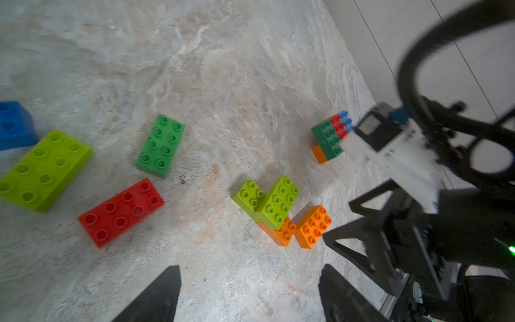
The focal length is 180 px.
[request] Compared with the lime brick located at (46, 169), is the green brick located at (161, 145) further right or left in the photo?
[reply] Right
[request] Compared to the red brick located at (121, 212), which way vertically is the green brick located at (161, 145) in the image, down or up?
[reply] Up
[request] In the camera view, which horizontal direction from the gripper is the red brick located at (121, 212) in?
[reply] Left
[request] Would the fingertips go beyond being level with the red brick located at (121, 212) if the gripper moved 0.043 m the way it points?
[reply] No
